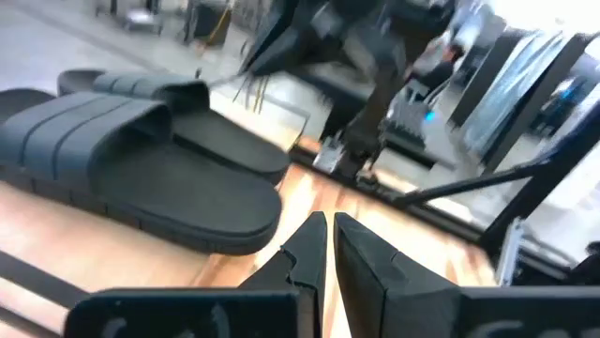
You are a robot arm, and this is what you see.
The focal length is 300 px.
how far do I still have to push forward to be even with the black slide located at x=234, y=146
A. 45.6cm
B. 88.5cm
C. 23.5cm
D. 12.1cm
C
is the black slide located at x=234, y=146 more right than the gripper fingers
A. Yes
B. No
B
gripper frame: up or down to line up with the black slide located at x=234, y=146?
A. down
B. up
A
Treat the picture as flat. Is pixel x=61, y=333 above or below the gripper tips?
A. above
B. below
B
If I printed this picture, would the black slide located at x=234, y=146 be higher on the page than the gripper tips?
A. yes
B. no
A
